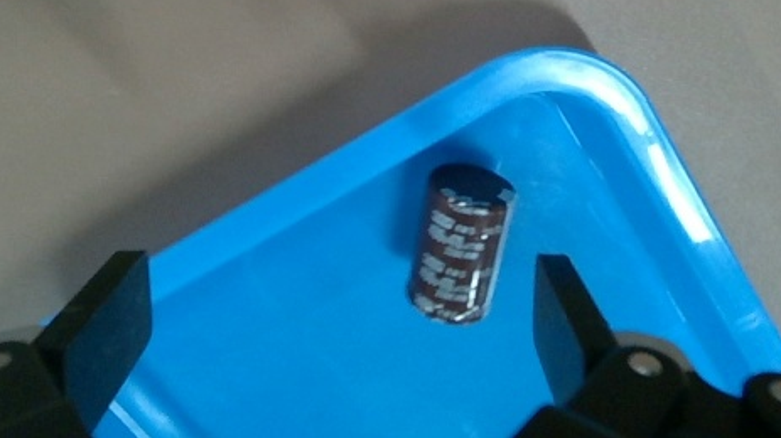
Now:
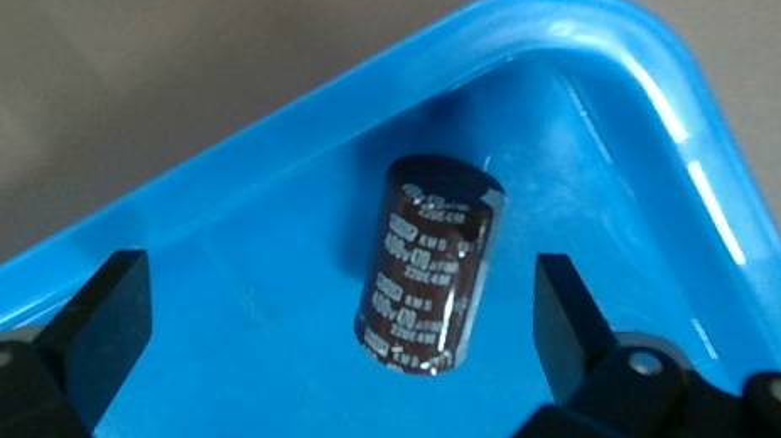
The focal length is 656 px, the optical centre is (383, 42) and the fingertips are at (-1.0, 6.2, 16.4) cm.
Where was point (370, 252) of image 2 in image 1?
[416, 235]
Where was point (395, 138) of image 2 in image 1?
[433, 153]
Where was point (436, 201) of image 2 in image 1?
[466, 200]
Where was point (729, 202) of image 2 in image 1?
[680, 199]
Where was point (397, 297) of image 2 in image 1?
[440, 269]
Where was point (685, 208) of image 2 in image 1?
[648, 201]
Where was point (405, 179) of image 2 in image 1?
[442, 185]
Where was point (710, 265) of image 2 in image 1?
[668, 243]
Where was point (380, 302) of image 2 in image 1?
[426, 274]
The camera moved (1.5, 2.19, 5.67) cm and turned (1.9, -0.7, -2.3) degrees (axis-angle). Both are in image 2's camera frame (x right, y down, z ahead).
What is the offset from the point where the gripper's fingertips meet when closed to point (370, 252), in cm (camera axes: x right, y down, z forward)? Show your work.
Match in image 1: (416, 235)
Lens distortion: small
Corrected for the turn = (416, 235) rotated by (-1.9, 0.7, 2.3) degrees = (416, 260)
Shift in x = 416 − 370 = 46 px
Pixels from centre = 416 − 383 = 33 px
Depth = (focal length × move right − pixels from centre × move ahead) / shift = (656 × 1.5 − 33 × 5.67) / 46 = (984 − 187.11) / 46 = 796.89 / 46 = 17.3 cm
Right of the camera = (x − centre x) × depth / focal length = (370 − 383) × 17.3 / 656 = -0.3 cm
Down from the camera = (y − centre y) × depth / focal length = (252 − 42) × 17.3 / 656 = 5.5 cm
Offset = (right, down, depth) − fingertips = (-0.3, 5.5, 17.3) − (-1.0, 6.2, 16.4) = (0.7, -0.7, 0.9) cm
Between the fingers? maybe
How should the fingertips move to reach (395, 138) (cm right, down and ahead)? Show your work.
Match in image 1: (433, 153)
Lens distortion: small
Corrected for the turn = (433, 153) rotated by (-1.9, 0.7, 2.3) degrees = (436, 178)
Shift in x = 436 − 395 = 41 px
Pixels from centre = 436 − 383 = 53 px
Depth = (focal length × move right − pixels from centre × move ahead) / shift = (656 × 1.5 − 53 × 5.67) / 41 = (984 − 300.51) / 41 = 683.49 / 41 = 16.7 cm
Right of the camera = (x − centre x) × depth / focal length = (395 − 383) × 16.7 / 656 = 0.3 cm
Down from the camera = (y − centre y) × depth / focal length = (138 − 42) × 16.7 / 656 = 2.4 cm
Offset = (right, down, depth) − fingertips = (0.3, 2.4, 16.7) − (-1.0, 6.2, 16.4) = (1.3, -3.8, 0.3) cm
Between the fingers? no
